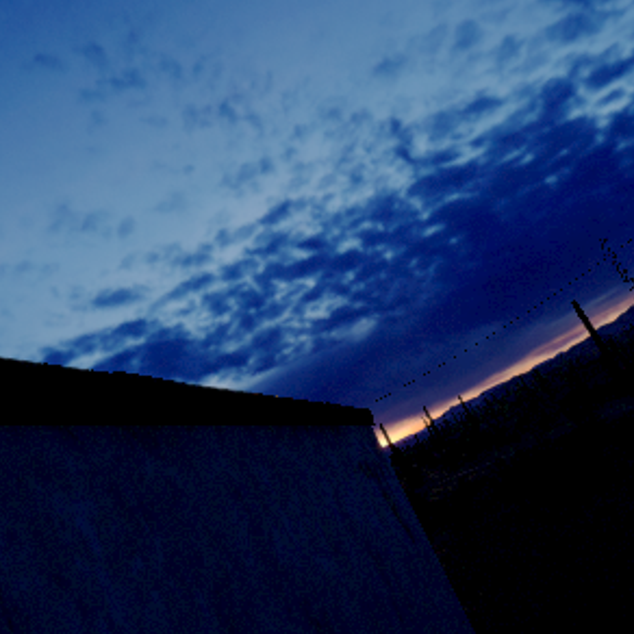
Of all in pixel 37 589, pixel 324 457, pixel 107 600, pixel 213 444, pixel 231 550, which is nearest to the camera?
pixel 37 589

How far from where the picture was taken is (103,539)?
9.87 ft

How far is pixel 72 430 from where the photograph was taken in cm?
319

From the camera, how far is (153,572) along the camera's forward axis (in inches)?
128

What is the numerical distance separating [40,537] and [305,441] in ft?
14.6

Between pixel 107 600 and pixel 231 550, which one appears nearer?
pixel 107 600

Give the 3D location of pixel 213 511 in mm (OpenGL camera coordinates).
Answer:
(-624, -1172, -4190)

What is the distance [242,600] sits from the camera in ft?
13.0

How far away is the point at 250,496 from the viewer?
4.87 m

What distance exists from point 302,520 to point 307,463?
987mm

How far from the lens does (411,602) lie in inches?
306

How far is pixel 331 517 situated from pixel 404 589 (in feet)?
6.31

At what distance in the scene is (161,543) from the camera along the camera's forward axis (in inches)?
136

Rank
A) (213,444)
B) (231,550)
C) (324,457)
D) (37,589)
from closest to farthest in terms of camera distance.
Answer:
(37,589) → (231,550) → (213,444) → (324,457)

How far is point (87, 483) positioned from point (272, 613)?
67.9 inches

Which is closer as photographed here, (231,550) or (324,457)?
(231,550)

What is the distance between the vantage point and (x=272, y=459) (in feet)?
18.8

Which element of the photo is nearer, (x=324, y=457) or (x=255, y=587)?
(x=255, y=587)

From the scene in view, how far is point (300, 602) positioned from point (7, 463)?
8.94ft

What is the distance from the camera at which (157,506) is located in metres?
3.58

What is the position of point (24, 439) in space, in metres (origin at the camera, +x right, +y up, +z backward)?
(-1.20, -0.51, -2.83)

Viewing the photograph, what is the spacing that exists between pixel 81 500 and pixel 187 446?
1320 mm

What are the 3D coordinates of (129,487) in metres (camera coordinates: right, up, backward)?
(-0.92, -0.85, -3.42)
